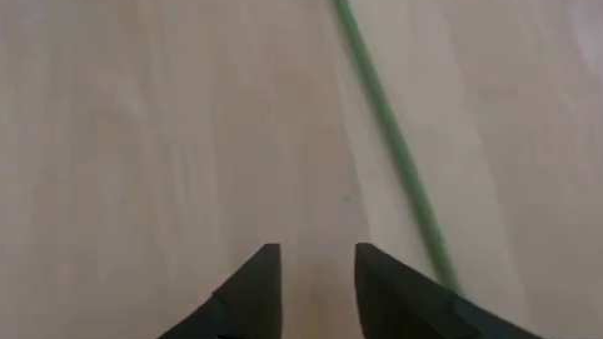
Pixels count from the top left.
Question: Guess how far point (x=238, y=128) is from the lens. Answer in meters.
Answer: 0.151 m

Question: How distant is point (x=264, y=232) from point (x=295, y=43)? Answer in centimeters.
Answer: 7.6 cm

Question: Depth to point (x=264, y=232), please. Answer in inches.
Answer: 5.5 in

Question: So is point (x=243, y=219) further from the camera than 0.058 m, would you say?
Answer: yes

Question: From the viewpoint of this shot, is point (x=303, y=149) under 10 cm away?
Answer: no

